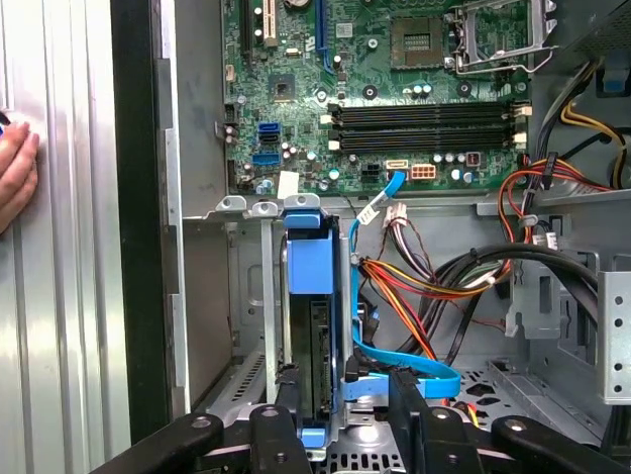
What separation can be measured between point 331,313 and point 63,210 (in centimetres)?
30.3

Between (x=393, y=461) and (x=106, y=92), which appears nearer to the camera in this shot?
(x=393, y=461)

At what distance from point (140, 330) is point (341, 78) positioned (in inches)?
9.65

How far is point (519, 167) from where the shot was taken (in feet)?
1.04

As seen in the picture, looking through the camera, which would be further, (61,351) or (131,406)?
(61,351)

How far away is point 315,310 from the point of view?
196 mm

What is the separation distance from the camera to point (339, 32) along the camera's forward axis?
325 mm

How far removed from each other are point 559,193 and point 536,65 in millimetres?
102

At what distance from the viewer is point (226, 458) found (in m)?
0.10

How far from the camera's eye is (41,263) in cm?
37.0

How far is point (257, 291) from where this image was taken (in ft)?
1.15

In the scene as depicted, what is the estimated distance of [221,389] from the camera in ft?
0.88

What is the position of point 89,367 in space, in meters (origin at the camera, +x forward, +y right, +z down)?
(0.369, -0.212, 0.122)

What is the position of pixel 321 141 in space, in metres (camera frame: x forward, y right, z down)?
(0.328, 0.005, -0.078)

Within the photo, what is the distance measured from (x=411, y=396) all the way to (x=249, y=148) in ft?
0.85

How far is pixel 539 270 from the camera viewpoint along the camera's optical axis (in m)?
0.28

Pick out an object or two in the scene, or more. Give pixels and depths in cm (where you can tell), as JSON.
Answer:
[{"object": "flat grey metal disk", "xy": [317, 355], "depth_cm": 19.6}, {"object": "light-blue flat cable", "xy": [443, 385]}]

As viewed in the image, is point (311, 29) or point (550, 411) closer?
point (550, 411)
